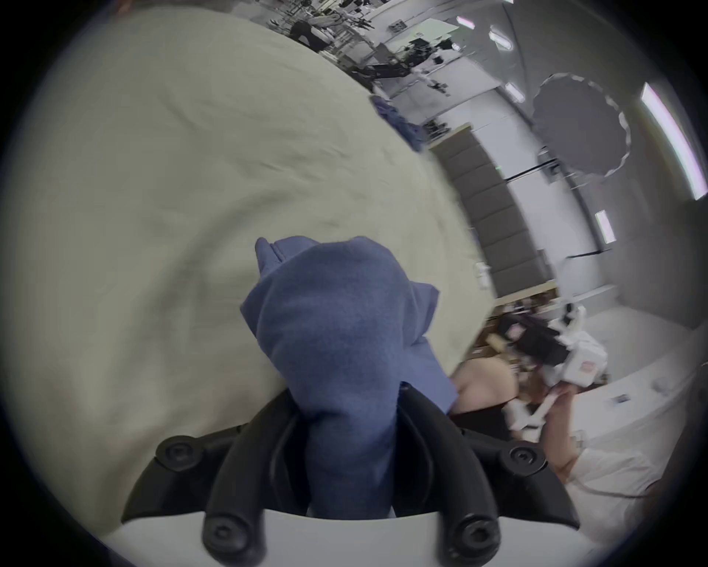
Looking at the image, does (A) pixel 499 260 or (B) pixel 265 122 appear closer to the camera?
(B) pixel 265 122

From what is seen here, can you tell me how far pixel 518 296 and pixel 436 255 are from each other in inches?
36.91

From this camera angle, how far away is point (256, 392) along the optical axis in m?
0.115

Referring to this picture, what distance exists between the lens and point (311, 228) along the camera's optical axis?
0.638 feet

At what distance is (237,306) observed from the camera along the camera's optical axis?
125 mm

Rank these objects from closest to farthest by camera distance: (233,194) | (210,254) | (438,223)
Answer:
(210,254) → (233,194) → (438,223)

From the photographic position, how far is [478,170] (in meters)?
1.047

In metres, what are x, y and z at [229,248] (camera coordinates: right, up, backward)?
(-0.088, 0.025, -0.131)

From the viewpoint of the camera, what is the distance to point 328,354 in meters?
0.066

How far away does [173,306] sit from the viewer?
3.70 inches

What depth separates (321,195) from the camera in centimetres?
22.2

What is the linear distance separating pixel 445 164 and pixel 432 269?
1.225 m

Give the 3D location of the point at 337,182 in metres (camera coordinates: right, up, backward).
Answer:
(-0.021, 0.133, -0.253)

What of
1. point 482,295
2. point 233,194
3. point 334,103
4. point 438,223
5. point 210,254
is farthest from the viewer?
point 482,295

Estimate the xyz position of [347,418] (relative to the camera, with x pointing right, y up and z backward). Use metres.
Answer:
(-0.002, -0.045, -0.061)

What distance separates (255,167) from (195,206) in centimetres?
7.6

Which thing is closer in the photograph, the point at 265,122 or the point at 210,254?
the point at 210,254

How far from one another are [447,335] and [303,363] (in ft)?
1.128

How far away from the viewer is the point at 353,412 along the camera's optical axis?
0.203 ft

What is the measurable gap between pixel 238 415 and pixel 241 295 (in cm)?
7.8

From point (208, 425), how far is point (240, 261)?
112mm

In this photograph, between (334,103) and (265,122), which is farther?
(334,103)

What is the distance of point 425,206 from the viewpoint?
20.20 inches
